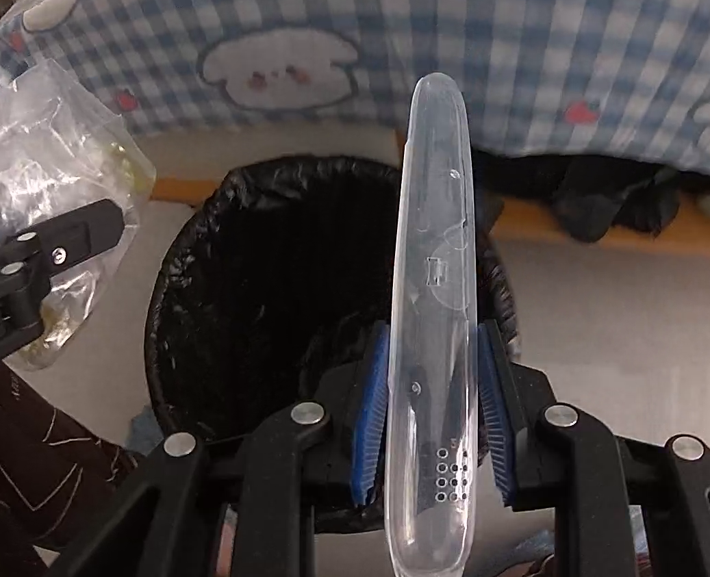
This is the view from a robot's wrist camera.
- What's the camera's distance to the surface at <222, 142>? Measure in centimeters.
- 38.7 cm
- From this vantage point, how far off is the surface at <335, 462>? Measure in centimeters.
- 7.4 cm
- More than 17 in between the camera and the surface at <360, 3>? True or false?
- false
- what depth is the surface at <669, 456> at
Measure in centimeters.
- 5.6 cm
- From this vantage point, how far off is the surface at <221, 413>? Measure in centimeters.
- 34.7 cm
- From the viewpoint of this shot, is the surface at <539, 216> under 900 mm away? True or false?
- true
